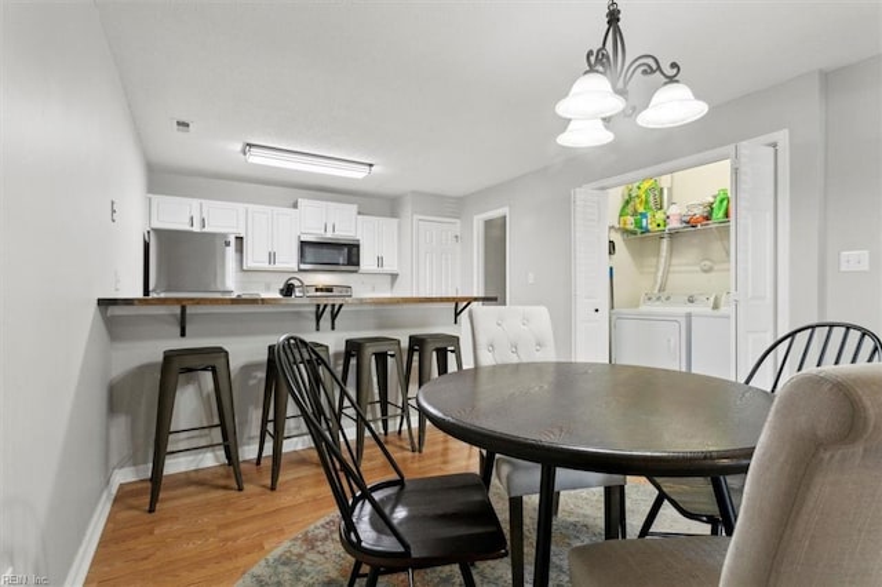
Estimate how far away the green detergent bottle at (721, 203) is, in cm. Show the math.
Opposite edges: (721, 188), (719, 221)
True span ≈ 29.4 cm
Span in the image = √((721 - 719)² + (221 - 188)²) = 33 px
Focal length ≈ 440 px
Distance from the camera = focal length × true span / span in the image = 440 × 29.4 / 33 = 392.0 cm
